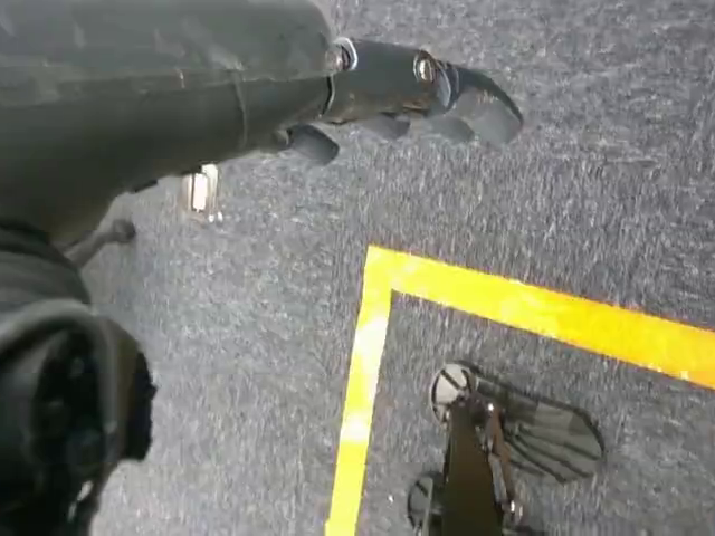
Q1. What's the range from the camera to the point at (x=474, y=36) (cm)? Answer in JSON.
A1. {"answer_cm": 60.5}

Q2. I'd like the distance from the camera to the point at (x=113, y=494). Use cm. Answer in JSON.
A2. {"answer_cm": 128.6}

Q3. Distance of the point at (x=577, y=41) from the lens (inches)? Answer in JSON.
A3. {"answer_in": 20.9}

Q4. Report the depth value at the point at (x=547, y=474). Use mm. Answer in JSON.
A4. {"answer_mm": 568}

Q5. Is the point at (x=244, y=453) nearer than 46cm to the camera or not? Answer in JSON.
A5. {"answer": false}

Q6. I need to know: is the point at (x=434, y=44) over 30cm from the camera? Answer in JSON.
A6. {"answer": true}

